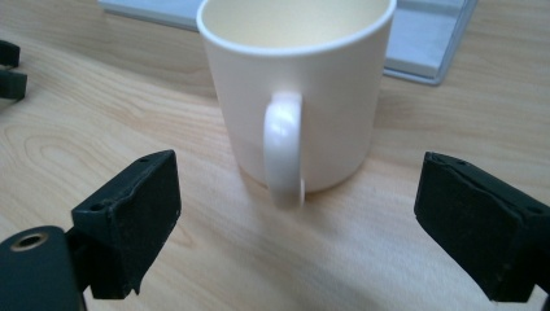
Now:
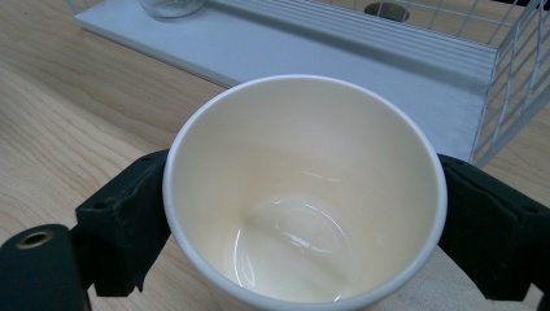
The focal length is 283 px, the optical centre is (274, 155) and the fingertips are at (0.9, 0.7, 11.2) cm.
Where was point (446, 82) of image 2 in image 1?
[423, 10]
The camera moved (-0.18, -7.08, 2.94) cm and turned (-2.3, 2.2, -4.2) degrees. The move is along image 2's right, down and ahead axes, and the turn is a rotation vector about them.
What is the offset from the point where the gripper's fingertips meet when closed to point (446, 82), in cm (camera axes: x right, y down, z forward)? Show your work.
Match in image 1: (423, 10)
Lens distortion: small
With the camera's turn undone = (423, 10) rotated by (2.3, -2.2, 4.2) degrees = (423, 9)
Parallax in y = 9 - 82 = -73 px
Pixels from centre = 9 - 155 = -146 px
Depth = (focal length * move down - pixels from centre * move ahead) / parallax = (283 * (-7.08) - (-146) * 2.94) / (-73) = (-2003.64 - (-429.24)) / (-73) = -1574.4 / (-73) = 21.6 cm
Right of the camera = (x - centre x) * depth / focal length = (446 - 274) * 21.6 / 283 = 13.1 cm
Down from the camera = (y - centre y) * depth / focal length = (82 - 155) * 21.6 / 283 = -5.6 cm
From the fingertips = (right, down, depth) - fingertips = (13.1, -5.6, 21.6) - (0.9, 0.7, 11.2) = (12.2, -6.3, 10.4) cm
Between the fingers? no
